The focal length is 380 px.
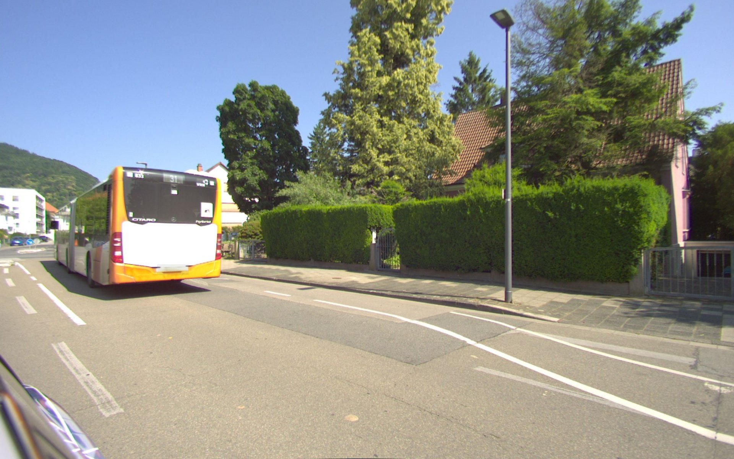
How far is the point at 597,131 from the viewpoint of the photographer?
52.5 ft

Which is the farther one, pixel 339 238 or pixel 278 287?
pixel 339 238

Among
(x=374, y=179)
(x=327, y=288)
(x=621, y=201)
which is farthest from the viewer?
(x=374, y=179)

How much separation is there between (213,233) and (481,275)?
7.34 metres

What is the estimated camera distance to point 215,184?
9.53 metres

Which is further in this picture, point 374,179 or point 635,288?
point 374,179

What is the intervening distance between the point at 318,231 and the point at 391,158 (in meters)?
7.49

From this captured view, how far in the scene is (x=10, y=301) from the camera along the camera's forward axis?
848 cm

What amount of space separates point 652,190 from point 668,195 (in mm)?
1204

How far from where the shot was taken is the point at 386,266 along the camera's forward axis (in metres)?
14.3

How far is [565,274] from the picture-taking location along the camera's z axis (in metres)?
9.27

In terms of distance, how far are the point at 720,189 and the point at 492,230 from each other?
81.6 feet

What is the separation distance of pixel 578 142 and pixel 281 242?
41.4ft

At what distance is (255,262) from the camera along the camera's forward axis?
19182mm

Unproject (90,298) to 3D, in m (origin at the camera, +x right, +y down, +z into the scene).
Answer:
(-6.36, 1.61, 8.96)

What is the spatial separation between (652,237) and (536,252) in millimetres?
2360

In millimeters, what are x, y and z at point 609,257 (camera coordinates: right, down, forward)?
(5552, 629, 8536)

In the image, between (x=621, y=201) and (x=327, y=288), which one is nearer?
(x=621, y=201)

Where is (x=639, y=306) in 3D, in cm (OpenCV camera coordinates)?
(531, 145, 727)

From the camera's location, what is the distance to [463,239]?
35.9 feet

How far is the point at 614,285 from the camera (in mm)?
8652

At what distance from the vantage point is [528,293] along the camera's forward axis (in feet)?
28.0

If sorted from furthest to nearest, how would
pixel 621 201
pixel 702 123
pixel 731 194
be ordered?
pixel 731 194
pixel 702 123
pixel 621 201
